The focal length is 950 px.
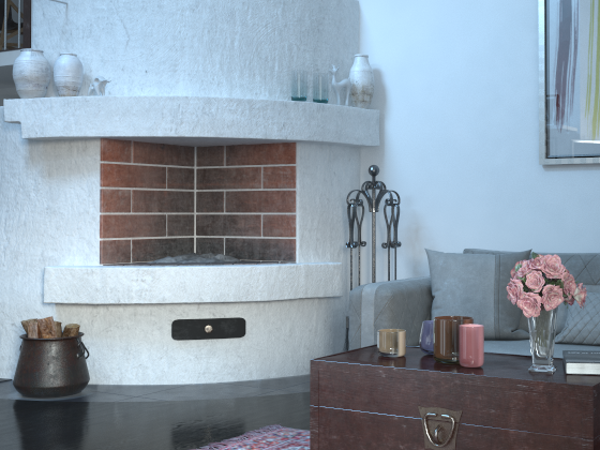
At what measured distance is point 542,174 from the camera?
17.5 ft

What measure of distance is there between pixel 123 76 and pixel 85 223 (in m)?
0.86

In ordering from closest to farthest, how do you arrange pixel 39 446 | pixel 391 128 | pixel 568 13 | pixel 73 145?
pixel 39 446 < pixel 568 13 < pixel 73 145 < pixel 391 128

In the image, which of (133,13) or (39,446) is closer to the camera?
(39,446)

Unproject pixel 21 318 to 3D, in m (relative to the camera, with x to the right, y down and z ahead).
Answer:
(-1.58, 0.53, 5.64)

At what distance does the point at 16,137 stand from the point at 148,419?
212 cm

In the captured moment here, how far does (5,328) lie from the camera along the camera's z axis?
5692 millimetres

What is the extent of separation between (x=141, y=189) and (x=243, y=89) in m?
0.85

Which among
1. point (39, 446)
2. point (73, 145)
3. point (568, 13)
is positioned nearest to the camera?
point (39, 446)

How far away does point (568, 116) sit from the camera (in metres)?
5.19

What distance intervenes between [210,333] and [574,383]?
125 inches

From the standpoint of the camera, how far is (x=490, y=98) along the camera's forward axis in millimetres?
5502

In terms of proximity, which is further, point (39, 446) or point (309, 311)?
point (309, 311)

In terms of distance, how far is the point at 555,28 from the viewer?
5.23 metres

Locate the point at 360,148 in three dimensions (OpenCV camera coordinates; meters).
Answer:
(0.39, -0.49, 6.03)

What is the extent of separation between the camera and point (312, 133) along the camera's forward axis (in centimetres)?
554

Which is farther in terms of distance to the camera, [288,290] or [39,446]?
[288,290]

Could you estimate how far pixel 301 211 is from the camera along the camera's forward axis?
18.6ft

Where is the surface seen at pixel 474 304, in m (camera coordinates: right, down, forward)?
(0.83, 0.38, 4.51)

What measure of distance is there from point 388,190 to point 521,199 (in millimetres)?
771

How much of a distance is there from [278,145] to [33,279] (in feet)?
5.23

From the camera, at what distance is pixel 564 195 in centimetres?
525

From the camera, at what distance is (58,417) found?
4592 millimetres
